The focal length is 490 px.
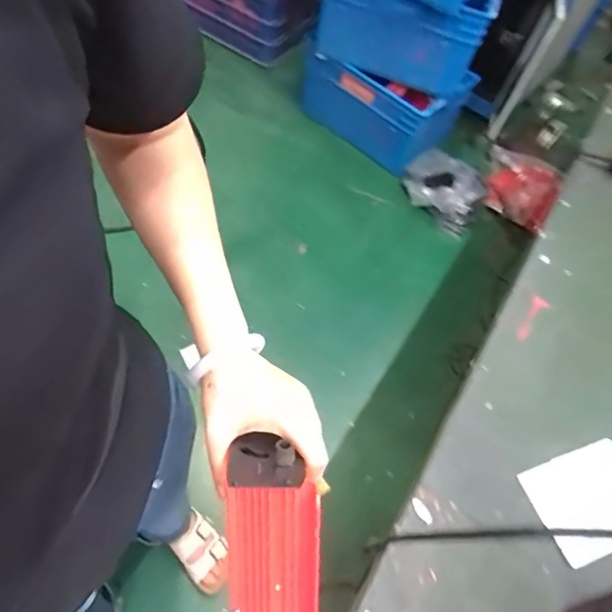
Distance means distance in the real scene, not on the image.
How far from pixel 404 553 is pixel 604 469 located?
0.849 feet

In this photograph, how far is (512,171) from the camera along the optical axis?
1.659 m

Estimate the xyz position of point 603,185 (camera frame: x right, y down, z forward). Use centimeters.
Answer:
(54.3, -21.9, 90.1)

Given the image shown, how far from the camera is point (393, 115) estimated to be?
1.666 meters

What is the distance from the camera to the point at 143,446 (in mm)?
366

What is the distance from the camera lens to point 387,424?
52.94 inches

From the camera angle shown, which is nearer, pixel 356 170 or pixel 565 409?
pixel 565 409

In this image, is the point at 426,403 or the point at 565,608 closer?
the point at 565,608

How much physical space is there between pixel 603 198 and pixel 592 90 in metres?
1.411

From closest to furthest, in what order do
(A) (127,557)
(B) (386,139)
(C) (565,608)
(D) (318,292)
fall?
(C) (565,608) < (A) (127,557) < (D) (318,292) < (B) (386,139)

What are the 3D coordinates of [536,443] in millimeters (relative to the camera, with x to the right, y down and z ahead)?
(284, 169, 608)

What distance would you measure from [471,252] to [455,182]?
0.851 ft

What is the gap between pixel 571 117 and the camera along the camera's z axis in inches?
80.59

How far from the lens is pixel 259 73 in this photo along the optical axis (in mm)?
1944

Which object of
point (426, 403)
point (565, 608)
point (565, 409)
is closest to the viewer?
point (565, 608)

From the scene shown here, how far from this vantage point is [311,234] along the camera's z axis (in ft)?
5.472

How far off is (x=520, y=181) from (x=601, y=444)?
1.266 m

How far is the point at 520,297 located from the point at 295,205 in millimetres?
1094

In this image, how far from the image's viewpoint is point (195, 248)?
0.397 metres

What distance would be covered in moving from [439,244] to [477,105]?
0.628 metres

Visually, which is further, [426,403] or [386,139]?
[386,139]

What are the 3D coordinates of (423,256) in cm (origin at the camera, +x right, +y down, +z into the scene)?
(39.2, -16.6, 165.0)

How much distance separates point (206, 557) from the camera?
1.091 metres
